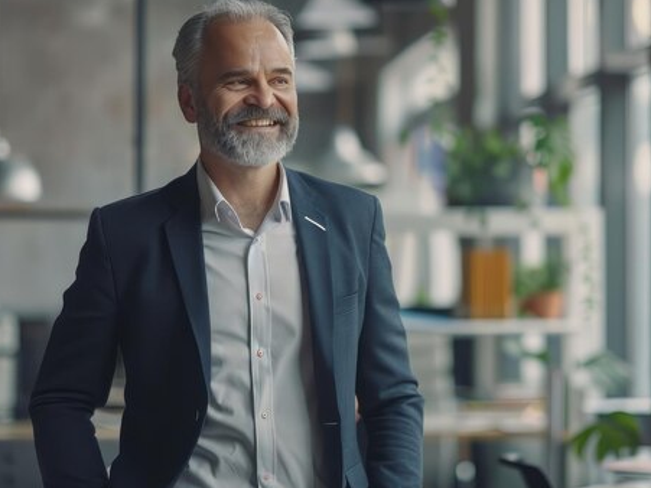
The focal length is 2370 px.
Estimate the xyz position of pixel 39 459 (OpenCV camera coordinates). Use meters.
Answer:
(-0.45, 0.34, 3.76)

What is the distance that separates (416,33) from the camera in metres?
17.5

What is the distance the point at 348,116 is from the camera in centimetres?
1907

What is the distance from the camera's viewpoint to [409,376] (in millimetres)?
3997

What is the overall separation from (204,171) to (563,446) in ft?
18.4

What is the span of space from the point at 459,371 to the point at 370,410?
8.02 m

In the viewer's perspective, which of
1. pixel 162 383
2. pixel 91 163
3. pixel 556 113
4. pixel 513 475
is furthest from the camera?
pixel 91 163

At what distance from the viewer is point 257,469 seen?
3610 millimetres

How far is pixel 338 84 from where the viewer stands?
19220 millimetres

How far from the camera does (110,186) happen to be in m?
18.1

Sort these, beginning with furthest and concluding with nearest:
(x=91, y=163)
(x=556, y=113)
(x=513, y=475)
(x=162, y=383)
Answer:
1. (x=91, y=163)
2. (x=556, y=113)
3. (x=513, y=475)
4. (x=162, y=383)

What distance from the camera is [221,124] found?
3728 millimetres

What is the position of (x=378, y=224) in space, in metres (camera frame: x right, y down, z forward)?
(0.09, -0.03, 4.03)

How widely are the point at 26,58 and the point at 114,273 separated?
14654 mm

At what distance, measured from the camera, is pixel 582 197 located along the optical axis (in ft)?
37.6

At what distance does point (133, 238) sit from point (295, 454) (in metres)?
0.43

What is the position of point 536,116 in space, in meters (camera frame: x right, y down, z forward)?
(0.89, -0.54, 10.05)

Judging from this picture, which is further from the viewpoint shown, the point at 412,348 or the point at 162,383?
the point at 412,348

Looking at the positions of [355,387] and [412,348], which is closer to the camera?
[355,387]

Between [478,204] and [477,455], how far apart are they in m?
1.11

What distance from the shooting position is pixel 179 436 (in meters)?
3.59

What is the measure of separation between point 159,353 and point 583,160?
7.76 m

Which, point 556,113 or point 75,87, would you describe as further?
point 75,87
